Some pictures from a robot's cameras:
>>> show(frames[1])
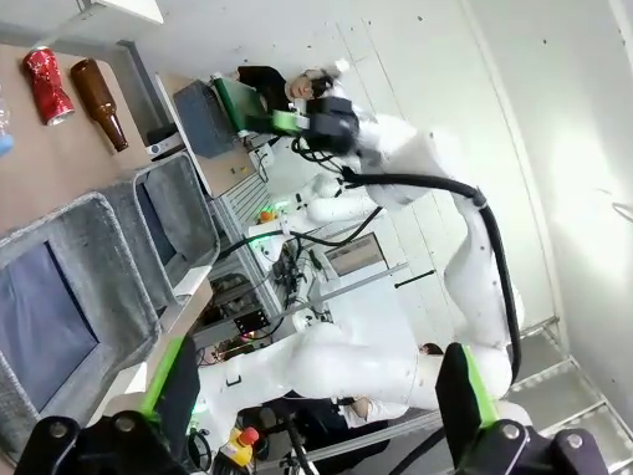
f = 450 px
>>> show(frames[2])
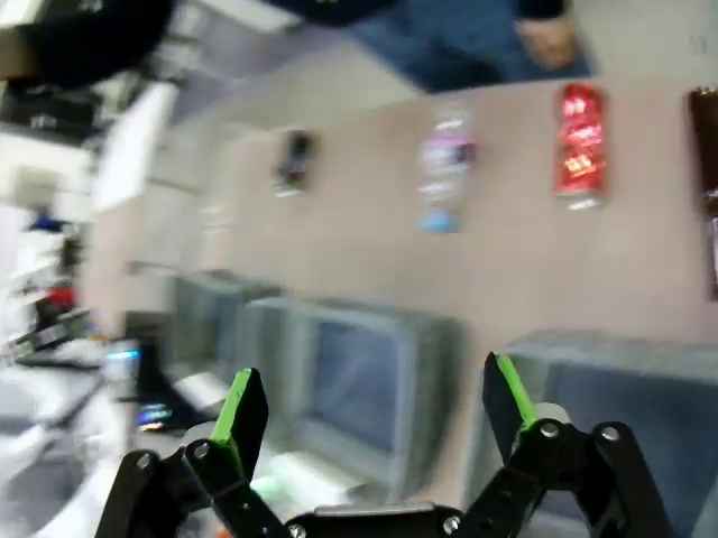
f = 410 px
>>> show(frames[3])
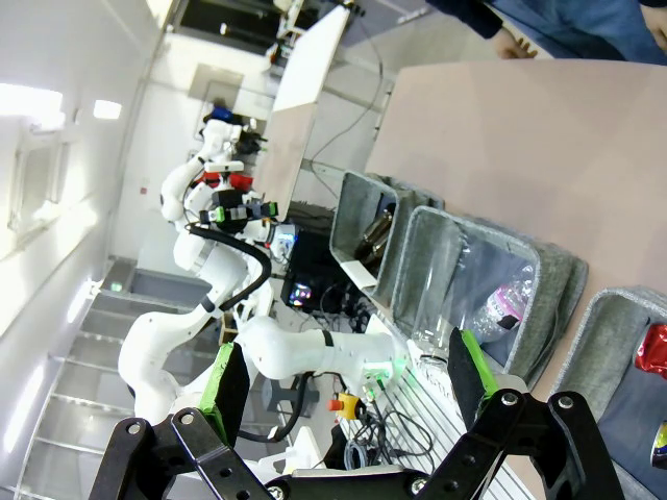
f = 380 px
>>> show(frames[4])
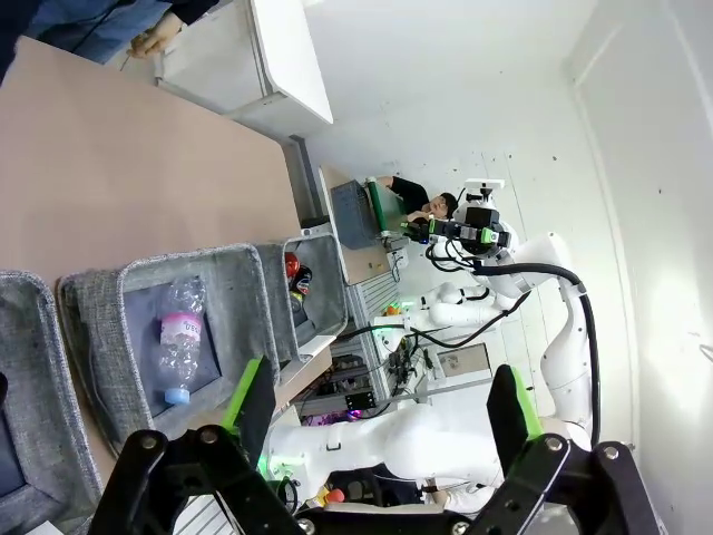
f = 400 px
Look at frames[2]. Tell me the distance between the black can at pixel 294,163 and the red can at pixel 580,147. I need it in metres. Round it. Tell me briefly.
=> I get 0.5 m.
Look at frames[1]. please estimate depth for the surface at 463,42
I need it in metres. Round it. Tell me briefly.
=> Looks like 3.0 m.
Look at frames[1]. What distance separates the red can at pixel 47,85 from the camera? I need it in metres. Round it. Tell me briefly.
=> That's 0.6 m.
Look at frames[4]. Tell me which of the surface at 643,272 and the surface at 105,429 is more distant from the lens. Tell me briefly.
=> The farther one is the surface at 643,272.
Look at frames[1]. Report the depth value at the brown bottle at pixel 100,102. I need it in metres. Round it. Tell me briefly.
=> Depth: 0.7 m.
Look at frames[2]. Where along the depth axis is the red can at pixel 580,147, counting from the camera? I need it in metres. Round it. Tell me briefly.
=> It's 0.3 m away.
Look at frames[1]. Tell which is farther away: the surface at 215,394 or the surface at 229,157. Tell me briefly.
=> I think the surface at 229,157.
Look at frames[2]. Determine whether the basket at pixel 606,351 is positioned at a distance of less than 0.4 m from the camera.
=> Yes.
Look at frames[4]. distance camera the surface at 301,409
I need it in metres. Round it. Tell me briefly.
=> I'd say 2.1 m.
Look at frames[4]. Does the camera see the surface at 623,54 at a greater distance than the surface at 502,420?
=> Yes.
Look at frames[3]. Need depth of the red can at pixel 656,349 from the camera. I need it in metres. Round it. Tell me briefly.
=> It's 0.3 m away.
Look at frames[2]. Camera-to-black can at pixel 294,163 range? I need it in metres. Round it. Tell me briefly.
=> Roughly 0.7 m.
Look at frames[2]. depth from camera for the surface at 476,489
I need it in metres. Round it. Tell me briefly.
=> Looks like 0.4 m.
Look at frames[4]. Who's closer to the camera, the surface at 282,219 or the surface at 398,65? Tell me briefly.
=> The nearer one is the surface at 282,219.
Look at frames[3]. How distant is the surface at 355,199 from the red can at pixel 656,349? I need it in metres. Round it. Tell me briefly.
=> Roughly 0.7 m in a straight line.
